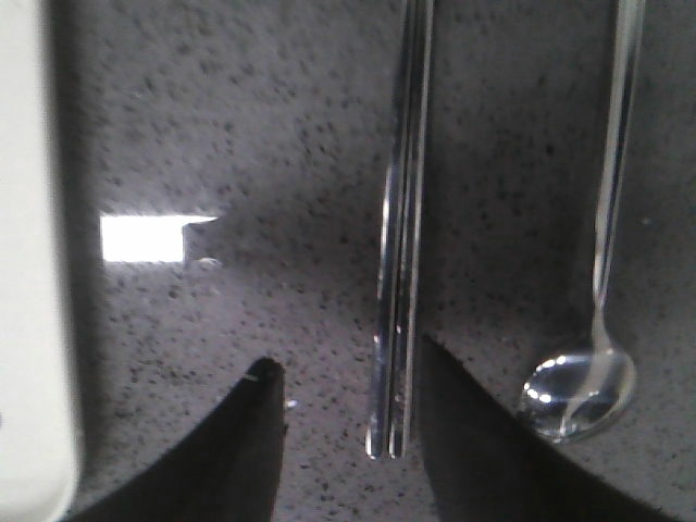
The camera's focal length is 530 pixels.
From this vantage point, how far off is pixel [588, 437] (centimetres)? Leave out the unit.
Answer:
18.8
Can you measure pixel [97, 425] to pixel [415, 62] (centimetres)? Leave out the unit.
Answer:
15.2
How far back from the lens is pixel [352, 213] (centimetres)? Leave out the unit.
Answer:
16.4
